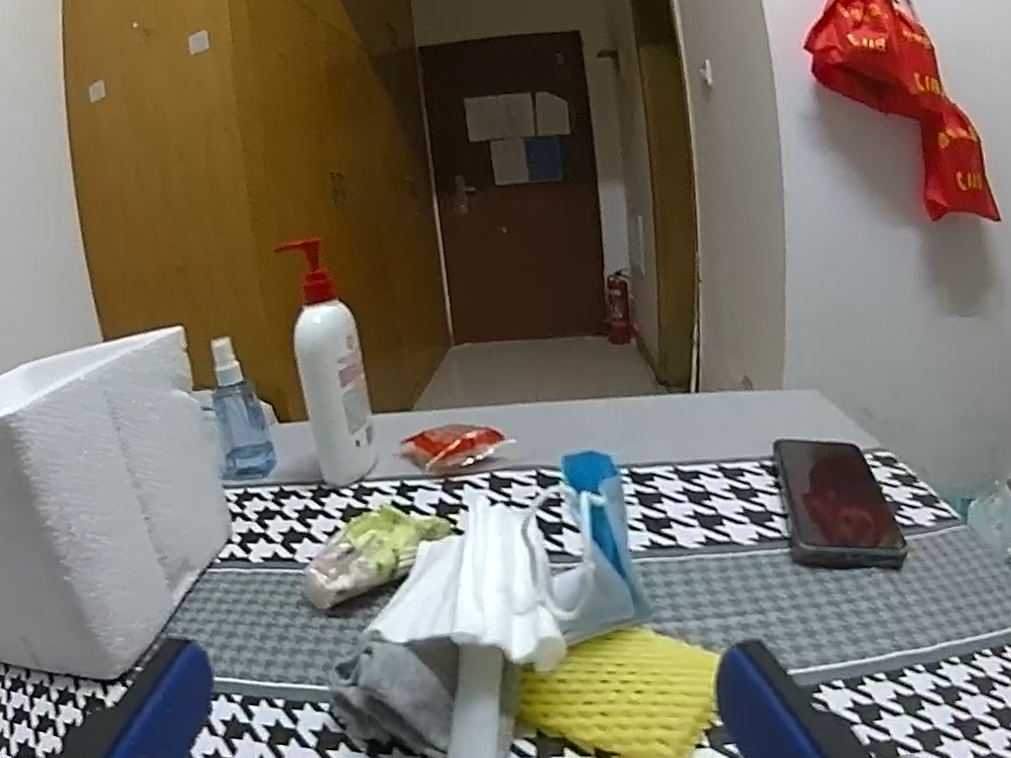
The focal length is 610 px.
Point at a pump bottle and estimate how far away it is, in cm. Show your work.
Pixel: (335, 380)
Opposite edges: (308, 239), (350, 482)
Span in the image = √((350 - 308)² + (482 - 239)²) = 247 px
Physical span ≈ 20.0 cm
Depth = focal length · physical span / span in the image = 610 · 20.0 / 247 = 49.4 cm
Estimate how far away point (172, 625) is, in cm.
34.1
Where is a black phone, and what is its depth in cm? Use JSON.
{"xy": [839, 501], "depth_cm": 35.4}
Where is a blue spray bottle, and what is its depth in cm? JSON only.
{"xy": [241, 420], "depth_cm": 52.2}
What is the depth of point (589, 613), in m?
0.275
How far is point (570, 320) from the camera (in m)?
3.931
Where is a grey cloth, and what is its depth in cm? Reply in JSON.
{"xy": [403, 693], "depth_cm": 22.6}
